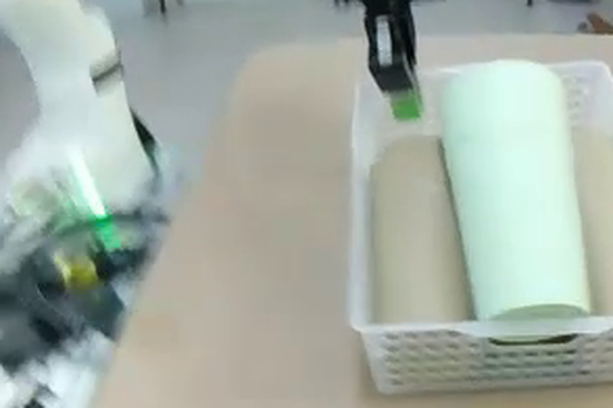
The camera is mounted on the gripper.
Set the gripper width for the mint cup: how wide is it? 7.3 centimeters.
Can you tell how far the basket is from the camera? 43.9 centimeters.
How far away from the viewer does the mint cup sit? 42.4 centimeters.
